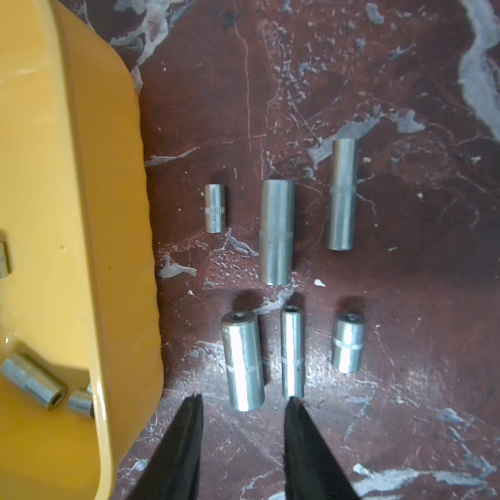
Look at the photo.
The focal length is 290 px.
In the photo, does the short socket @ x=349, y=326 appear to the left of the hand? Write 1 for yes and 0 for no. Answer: 0
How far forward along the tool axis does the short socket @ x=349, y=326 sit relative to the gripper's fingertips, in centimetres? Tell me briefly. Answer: 4.5 centimeters from the fingertips.
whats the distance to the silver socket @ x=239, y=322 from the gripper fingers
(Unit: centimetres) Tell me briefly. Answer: roughly 5.5 centimeters
